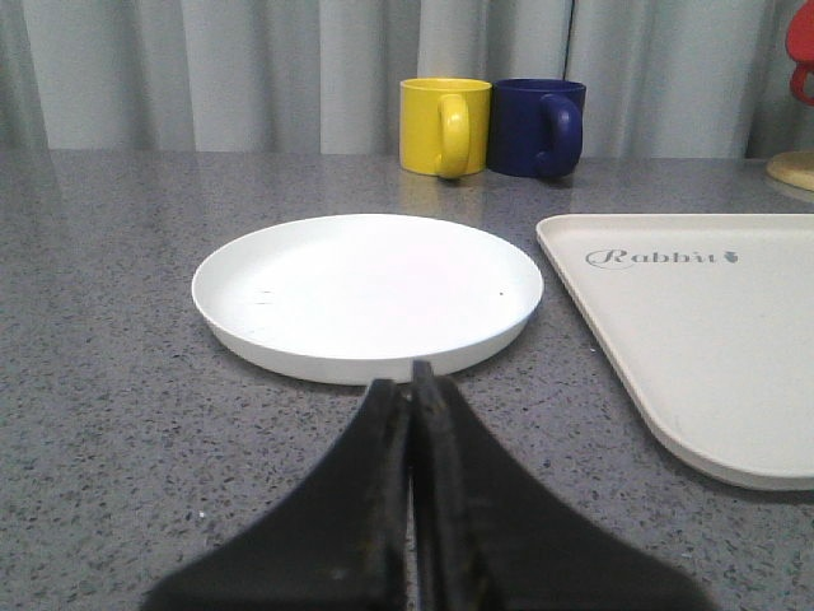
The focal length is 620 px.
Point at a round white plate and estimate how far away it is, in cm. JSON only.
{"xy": [366, 290], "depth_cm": 35.8}
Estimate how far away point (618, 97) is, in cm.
65.6
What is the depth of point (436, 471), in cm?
9.0
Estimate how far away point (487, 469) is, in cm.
8.4
